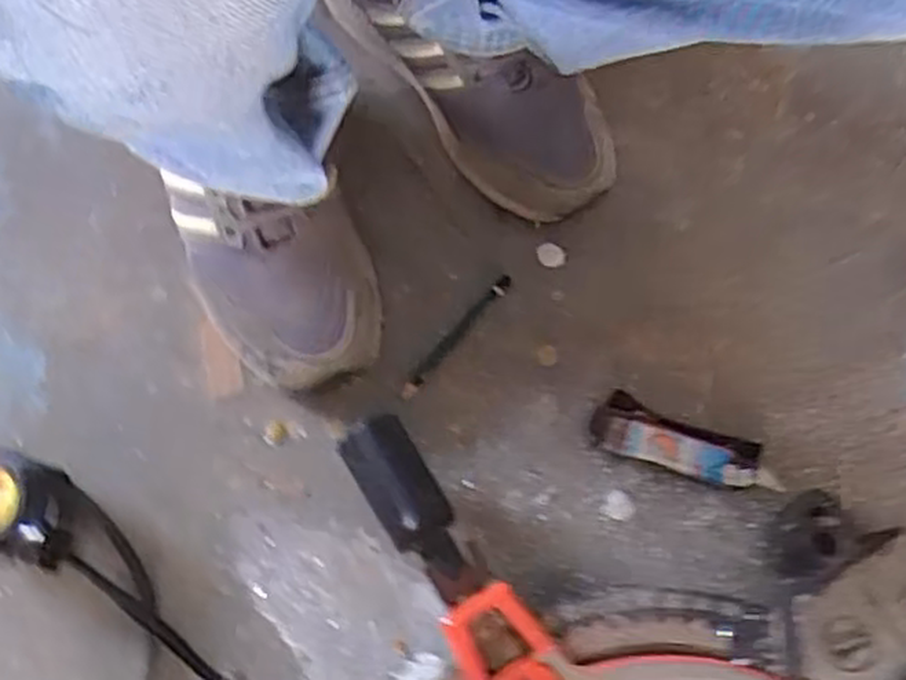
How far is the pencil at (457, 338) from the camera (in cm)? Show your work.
Edge pixels: (510, 275), (401, 395)
Real size across the line of sight ≈ 10.6 cm
Apparent size = √((510 − 401)² + (395 − 275)²) = 162 px
Focal length ≈ 900 px
Distance = focal length × real size ÷ apparent size = 900 × 10.6 ÷ 162 = 58.9 cm
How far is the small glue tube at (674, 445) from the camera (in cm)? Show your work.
Edge pixels: (592, 414), (784, 489)
Real size across the line of sight ≈ 13.1 cm
Apparent size = √((784 − 592)² + (489 − 414)²) = 206 px
Distance = focal length × real size ÷ apparent size = 900 × 13.1 ÷ 206 = 57.2 cm
